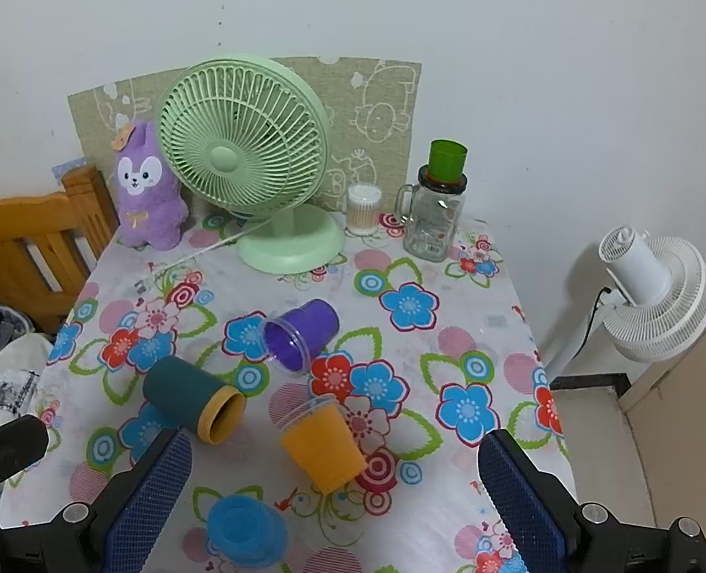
Q1. What distance separates the spot at 392,278 from the camera? Answer in inches.
A1. Roughly 22.4 in

Q2. I'm wondering how far the spot at 435,339 is from the spot at 192,488. Answer in inches.
A2. Roughly 13.8 in

Q3. depth of the spot at 137,152
Answer in inches.
A3. Roughly 20.6 in

Q4. Could you estimate how far the spot at 367,118 is from the camera? Answer in inches.
A4. Roughly 22.7 in

Q5. Does the spot at 48,159 appear closer to the camera than the spot at 566,309 in this picture?
A5. Yes

Q6. What's the depth of the spot at 192,488 in this frame? Answer in inches.
A6. Roughly 13.0 in

Q7. How far would I have to move to get from the spot at 392,278 to the spot at 137,152 in a straight line? Answer in inches.
A7. Roughly 18.2 in

